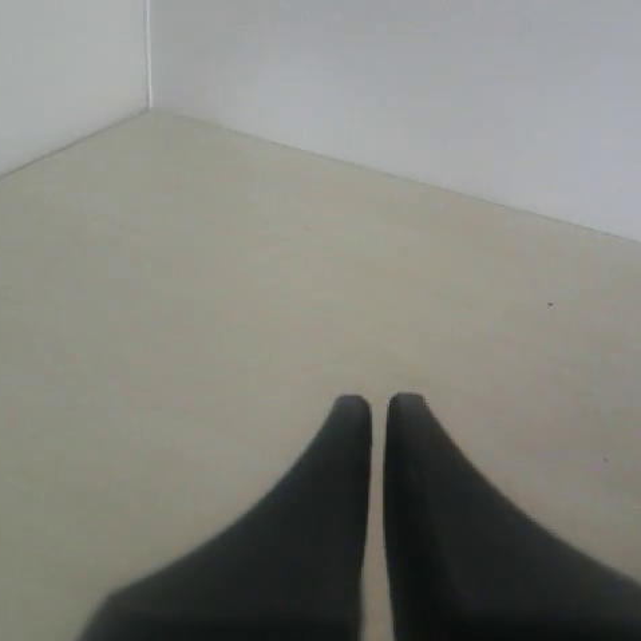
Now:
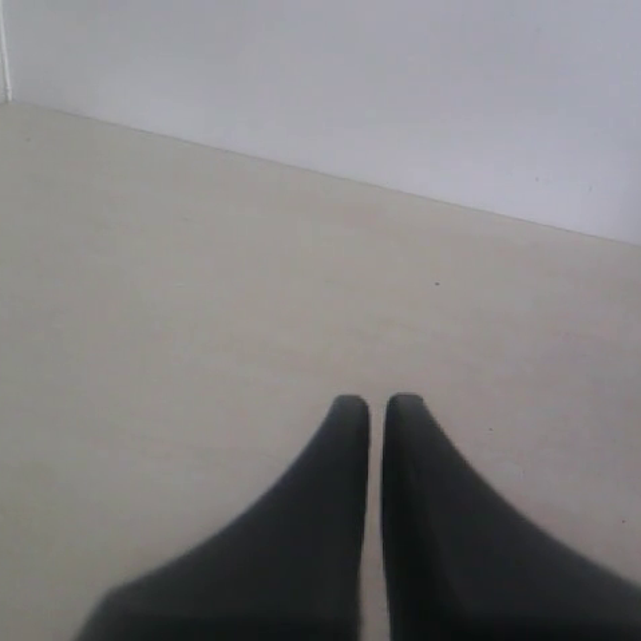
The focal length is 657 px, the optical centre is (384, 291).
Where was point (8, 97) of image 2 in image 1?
[149, 104]
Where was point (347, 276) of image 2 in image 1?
[456, 292]
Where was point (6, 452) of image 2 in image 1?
[136, 435]
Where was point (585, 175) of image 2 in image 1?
out of view
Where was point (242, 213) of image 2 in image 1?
[357, 223]
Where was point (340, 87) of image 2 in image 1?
[460, 104]
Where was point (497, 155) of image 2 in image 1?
[617, 179]
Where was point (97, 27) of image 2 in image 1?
[234, 40]
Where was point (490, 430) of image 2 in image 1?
[601, 463]
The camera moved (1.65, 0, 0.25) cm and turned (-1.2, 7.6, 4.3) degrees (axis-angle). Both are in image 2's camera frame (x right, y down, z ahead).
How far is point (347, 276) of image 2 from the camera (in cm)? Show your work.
Same point in image 1: (456, 292)
Lens distortion: small
Corrected for the turn = (456, 292) rotated by (1.2, -7.6, -4.3) degrees = (368, 276)
Parallax in x = 368 - 347 = 21 px
Pixels from centre = 368 - 384 = -16 px
Depth = (focal length · move right - pixels from centre · move ahead) / parallax = (657 · 1.65 - (-16) · 0.25) / 21 = (1084.05 - (-4)) / 21 = 1088.05 / 21 = 51.8 cm
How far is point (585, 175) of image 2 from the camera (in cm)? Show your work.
Same point in image 1: out of view, so can't triangulate
Estimated depth ≈ 63.3 cm
